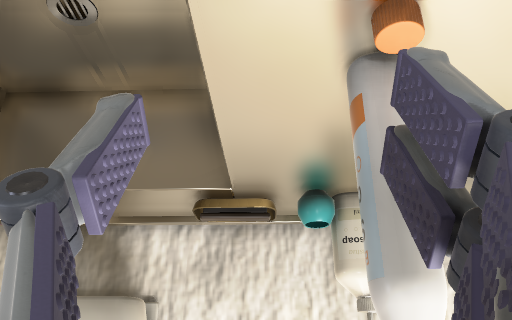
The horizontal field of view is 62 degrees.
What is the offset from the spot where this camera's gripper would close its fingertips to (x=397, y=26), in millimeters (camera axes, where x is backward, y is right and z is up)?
(-159, 92, 83)

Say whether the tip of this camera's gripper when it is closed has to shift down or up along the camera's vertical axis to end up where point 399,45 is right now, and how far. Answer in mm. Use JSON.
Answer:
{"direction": "up", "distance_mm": 75}

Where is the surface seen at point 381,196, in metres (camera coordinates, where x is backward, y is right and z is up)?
(-0.293, 0.086, -0.025)

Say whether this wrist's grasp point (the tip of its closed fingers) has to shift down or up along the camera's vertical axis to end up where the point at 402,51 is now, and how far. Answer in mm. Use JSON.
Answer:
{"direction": "up", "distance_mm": 25}

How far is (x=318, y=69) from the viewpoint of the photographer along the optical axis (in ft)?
1.204

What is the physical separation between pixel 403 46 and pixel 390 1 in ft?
0.108

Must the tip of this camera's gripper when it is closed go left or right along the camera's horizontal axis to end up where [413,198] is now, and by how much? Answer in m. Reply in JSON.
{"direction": "right", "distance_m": 0.041}

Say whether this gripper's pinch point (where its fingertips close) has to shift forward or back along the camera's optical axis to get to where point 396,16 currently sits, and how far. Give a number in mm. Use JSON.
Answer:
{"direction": "forward", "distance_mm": 158}

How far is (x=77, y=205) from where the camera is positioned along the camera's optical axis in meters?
0.108

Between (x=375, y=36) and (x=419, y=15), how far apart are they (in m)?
0.031

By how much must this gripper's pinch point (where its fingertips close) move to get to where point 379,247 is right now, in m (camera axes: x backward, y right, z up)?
(-0.151, 0.078, -0.065)

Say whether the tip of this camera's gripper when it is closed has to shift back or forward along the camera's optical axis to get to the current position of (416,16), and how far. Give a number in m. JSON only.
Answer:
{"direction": "forward", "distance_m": 0.159}

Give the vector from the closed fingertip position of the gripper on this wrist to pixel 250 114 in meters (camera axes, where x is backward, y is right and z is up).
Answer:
(-0.304, -0.009, 0.039)

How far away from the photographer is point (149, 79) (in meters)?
0.677

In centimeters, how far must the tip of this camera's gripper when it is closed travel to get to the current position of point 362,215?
19.7

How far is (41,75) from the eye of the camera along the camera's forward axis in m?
0.668

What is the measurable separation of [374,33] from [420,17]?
0.103 feet

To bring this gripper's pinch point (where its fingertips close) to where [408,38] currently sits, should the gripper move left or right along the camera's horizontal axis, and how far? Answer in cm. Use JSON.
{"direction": "right", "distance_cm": 10.4}

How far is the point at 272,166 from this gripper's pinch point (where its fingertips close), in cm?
41.9

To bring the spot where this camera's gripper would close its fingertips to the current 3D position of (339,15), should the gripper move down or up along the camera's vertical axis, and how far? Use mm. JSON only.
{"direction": "up", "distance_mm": 98}
